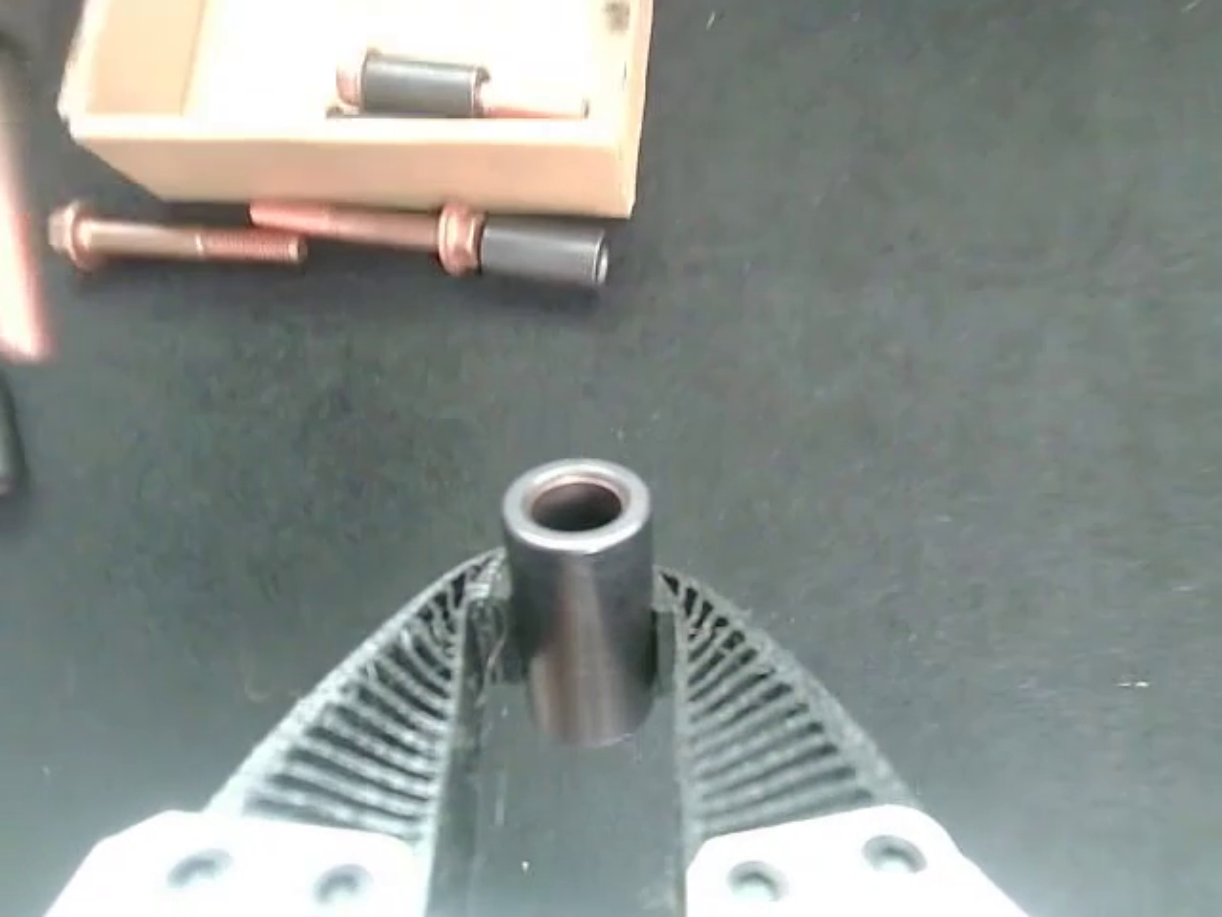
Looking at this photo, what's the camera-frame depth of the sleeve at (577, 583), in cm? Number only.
10.9

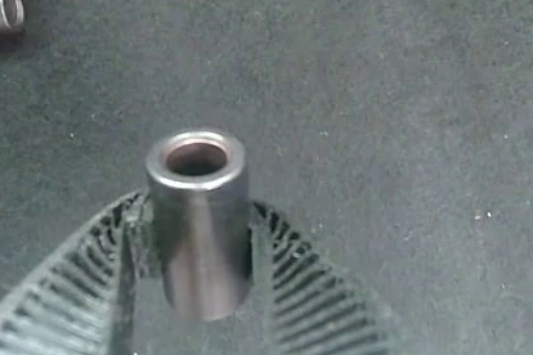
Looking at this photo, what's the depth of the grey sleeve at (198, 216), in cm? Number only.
10.9

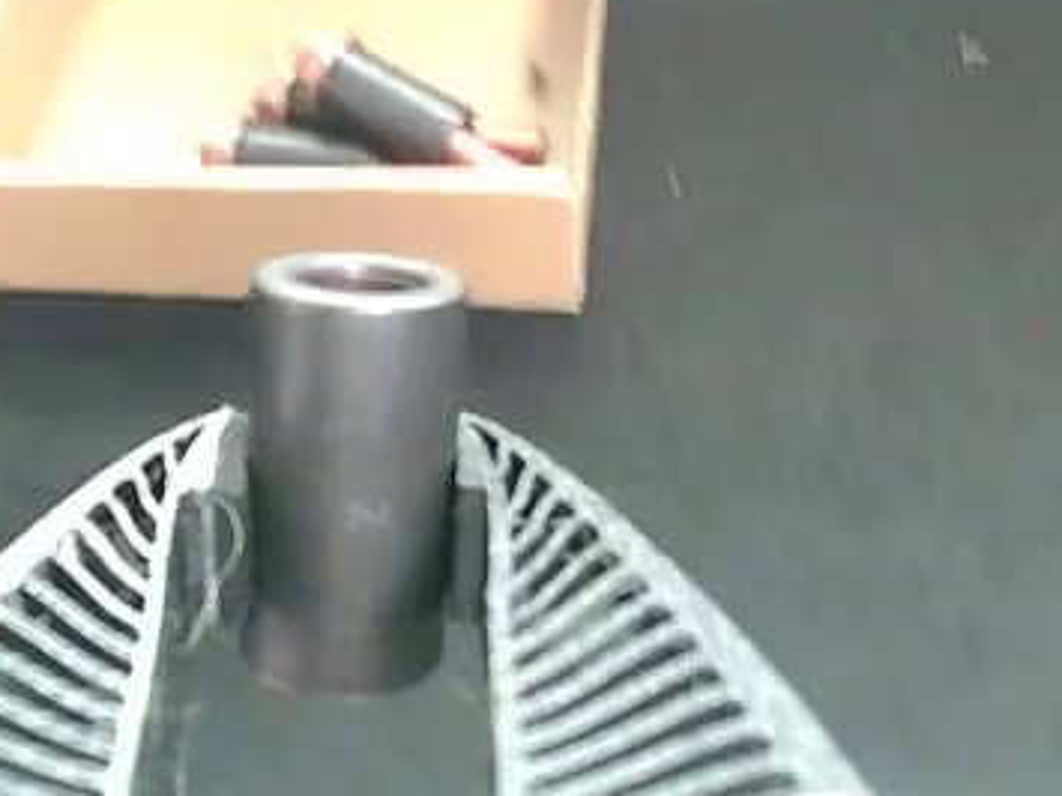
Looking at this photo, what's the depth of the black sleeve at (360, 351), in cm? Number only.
11.4

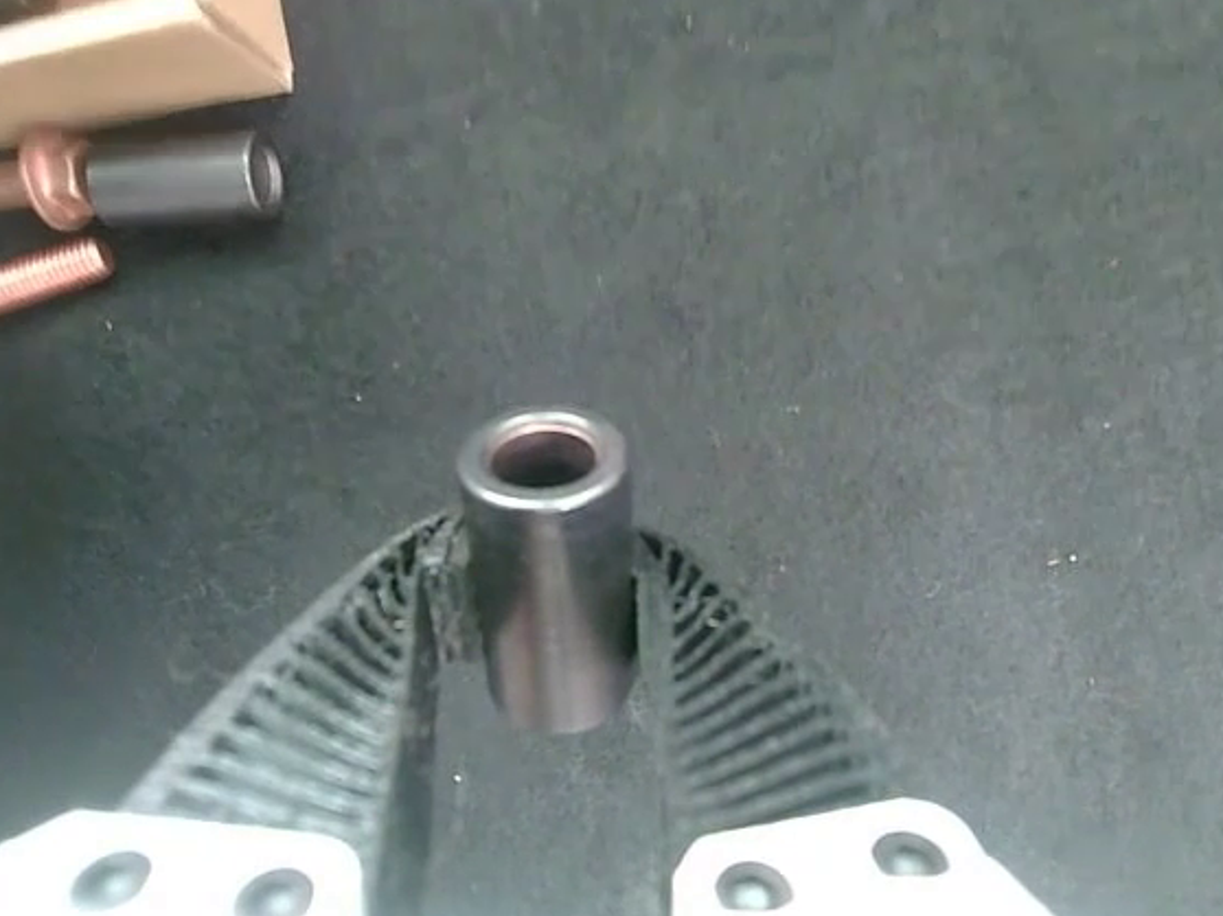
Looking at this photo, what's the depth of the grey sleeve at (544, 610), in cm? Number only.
11.3

